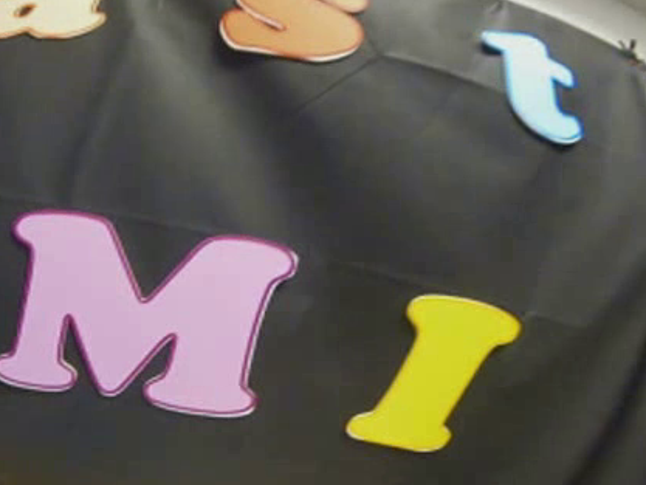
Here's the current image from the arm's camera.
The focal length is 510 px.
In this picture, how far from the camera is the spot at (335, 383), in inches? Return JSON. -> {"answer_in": 26.7}
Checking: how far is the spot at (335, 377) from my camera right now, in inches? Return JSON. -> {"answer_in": 26.7}
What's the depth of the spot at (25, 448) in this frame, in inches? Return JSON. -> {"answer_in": 23.4}
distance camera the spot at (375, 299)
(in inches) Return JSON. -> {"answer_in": 26.6}
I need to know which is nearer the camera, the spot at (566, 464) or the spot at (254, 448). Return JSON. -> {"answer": "spot at (254, 448)"}
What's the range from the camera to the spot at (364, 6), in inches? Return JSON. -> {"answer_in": 26.4}
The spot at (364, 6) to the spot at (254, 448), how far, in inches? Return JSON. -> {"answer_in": 30.0}
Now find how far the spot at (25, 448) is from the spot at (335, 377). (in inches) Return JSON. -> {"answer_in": 19.5}
